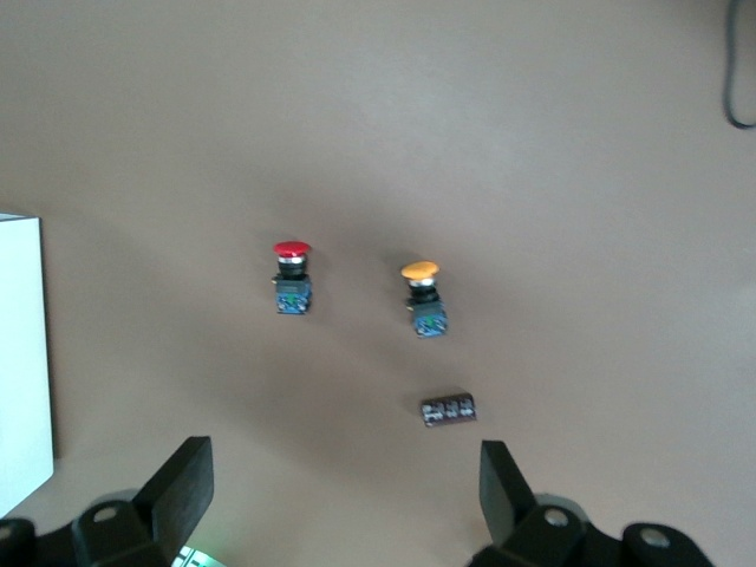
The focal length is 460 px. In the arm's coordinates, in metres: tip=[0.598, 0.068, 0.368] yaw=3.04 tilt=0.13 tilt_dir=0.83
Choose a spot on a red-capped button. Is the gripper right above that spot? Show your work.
Red-capped button: at (292, 278)
Going straight down, the gripper lands at: (393, 267)
Offset right in the image: about -0.110 m
Offset up in the image: about -0.008 m
Image right, in the arm's axes = (cos(yaw), sin(yaw)) = (cos(3.04), sin(3.04)) = (-0.995, 0.101)
Image up, in the arm's axes = (-sin(yaw), cos(yaw)) = (-0.101, -0.995)
Move = offset right * image right + offset up * image up = -0.110 * (-0.995, 0.101) + (-0.008) * (-0.101, -0.995) = (0.110, -0.003) m
Goal = tip + move = (0.598, 0.068) + (0.110, -0.003) = (0.708, 0.065) m
Distance to move = sqrt(0.110^2 + (-0.003)^2) = 0.110 m
Lined up (within 0.02 m)? 0.110 >= 0.02, so no
